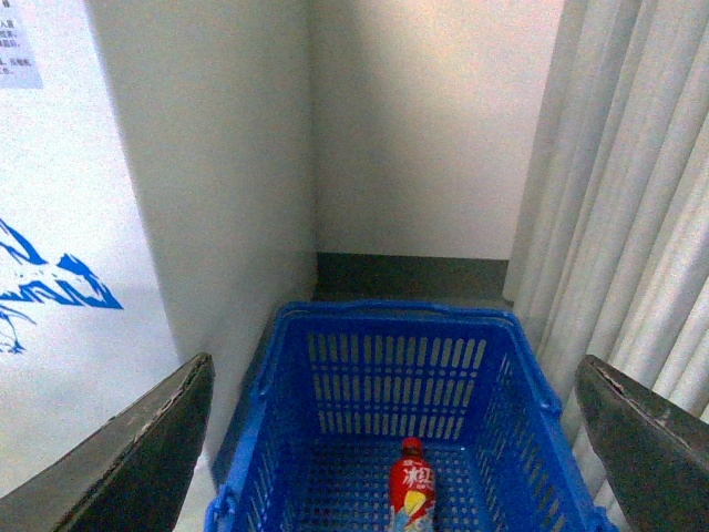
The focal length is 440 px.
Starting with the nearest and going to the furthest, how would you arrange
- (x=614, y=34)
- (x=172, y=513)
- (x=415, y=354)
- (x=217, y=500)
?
(x=172, y=513) → (x=217, y=500) → (x=614, y=34) → (x=415, y=354)

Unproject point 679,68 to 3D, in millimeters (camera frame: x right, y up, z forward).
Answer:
(280, 175, 377)

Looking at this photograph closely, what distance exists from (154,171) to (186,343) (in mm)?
150

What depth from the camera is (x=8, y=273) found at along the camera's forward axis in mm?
328

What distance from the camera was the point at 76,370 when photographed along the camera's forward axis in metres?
0.380

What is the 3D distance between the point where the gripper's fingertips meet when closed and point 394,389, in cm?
60.5

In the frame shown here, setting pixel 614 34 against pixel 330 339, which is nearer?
pixel 614 34

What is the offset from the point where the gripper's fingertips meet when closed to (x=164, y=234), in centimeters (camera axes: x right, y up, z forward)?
(-14.8, 5.0, 22.4)

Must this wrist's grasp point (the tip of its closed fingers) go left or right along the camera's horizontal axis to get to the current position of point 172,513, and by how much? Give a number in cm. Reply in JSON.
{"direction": "left", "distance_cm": 4.3}

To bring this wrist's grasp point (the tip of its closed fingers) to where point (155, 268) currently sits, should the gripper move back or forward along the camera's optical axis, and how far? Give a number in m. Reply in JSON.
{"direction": "forward", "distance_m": 0.216}

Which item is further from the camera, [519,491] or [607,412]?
[519,491]

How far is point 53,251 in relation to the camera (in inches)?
12.28

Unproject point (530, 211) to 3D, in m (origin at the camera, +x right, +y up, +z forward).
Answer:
(0.300, 0.103, 0.754)

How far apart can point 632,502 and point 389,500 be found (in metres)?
0.596

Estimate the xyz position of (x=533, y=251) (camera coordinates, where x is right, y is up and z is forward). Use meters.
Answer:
(0.279, 0.032, 0.687)

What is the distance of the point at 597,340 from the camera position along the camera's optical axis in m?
0.521

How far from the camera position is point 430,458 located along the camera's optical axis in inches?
26.39

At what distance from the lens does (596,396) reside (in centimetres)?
9.2

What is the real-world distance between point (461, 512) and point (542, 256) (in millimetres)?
389

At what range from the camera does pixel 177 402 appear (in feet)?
0.270

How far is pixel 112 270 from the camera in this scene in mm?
317

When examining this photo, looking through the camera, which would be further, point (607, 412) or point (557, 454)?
point (557, 454)

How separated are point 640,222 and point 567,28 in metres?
0.348

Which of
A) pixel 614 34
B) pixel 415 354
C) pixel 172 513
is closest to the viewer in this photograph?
pixel 172 513

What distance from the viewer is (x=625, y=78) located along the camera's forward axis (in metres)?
0.460

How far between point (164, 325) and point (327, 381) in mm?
363

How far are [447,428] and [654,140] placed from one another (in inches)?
19.41
